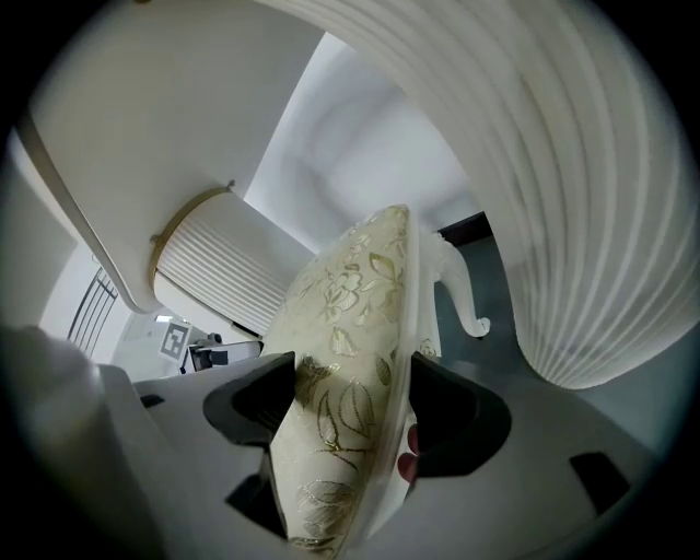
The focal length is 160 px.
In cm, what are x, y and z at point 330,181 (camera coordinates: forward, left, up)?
(54.2, 6.6, 34.5)

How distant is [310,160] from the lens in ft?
1.626

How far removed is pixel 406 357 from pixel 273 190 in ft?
2.620

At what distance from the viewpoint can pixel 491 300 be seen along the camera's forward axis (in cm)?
37.3

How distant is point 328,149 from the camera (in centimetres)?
44.8

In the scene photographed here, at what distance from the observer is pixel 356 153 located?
0.438 meters

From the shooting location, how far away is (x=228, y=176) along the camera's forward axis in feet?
1.185

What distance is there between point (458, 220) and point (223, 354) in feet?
2.294

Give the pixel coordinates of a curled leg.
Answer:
(466, 301)

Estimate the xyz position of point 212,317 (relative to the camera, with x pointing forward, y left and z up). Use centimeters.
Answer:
(30.6, 31.0, -9.2)

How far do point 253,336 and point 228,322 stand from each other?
0.219 ft

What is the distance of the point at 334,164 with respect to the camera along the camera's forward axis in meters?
0.487

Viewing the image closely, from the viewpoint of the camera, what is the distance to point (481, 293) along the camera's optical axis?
40.7 cm

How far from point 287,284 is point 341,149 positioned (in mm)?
439

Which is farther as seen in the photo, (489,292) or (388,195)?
(388,195)

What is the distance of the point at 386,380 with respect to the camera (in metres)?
0.074

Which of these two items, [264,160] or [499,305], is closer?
[499,305]

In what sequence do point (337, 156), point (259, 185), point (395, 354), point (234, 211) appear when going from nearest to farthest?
point (395, 354), point (234, 211), point (337, 156), point (259, 185)
